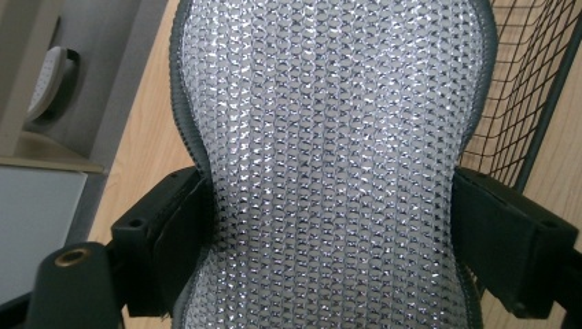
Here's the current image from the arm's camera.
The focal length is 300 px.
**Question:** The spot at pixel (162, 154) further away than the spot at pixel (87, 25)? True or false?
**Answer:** false

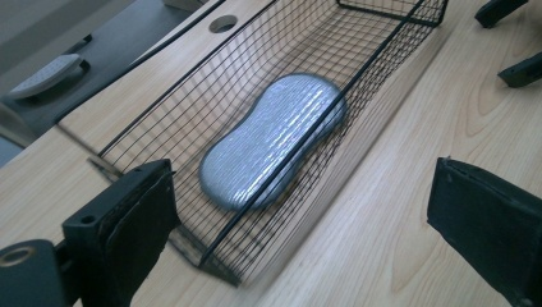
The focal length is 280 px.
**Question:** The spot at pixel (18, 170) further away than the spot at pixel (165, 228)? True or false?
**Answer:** true

